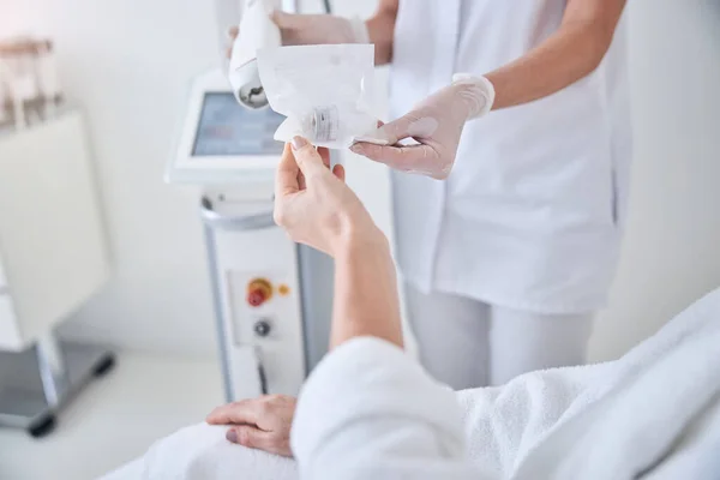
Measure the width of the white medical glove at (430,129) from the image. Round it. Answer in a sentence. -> To grasp the white medical glove at (430,129), the gripper must open about 0.1 m.
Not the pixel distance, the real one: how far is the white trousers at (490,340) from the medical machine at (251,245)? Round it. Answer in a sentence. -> Measured in 3D, the distance from the white trousers at (490,340) to the medical machine at (251,245) is 0.5 m.
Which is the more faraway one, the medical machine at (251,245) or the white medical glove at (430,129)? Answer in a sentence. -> Comparing the medical machine at (251,245) with the white medical glove at (430,129), the object at greater depth is the medical machine.
